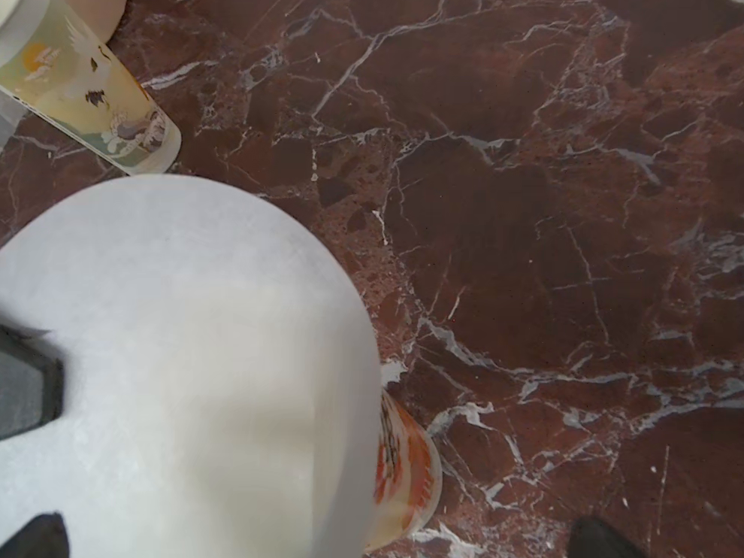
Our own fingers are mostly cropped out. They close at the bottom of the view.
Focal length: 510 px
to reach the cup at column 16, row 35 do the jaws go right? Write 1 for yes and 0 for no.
0
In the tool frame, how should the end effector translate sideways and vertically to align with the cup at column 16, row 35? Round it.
left: 19 cm and up: 6 cm
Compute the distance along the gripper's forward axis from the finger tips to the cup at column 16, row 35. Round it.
about 29 cm
